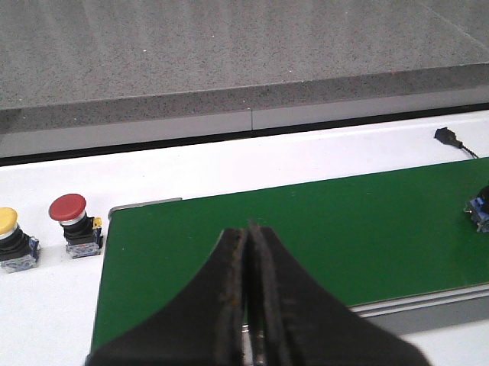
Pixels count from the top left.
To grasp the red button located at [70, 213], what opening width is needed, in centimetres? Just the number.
3.7
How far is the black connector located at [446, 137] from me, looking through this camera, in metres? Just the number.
0.563
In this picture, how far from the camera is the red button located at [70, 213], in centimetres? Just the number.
39.9
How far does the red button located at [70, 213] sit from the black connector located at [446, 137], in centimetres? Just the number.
52.0
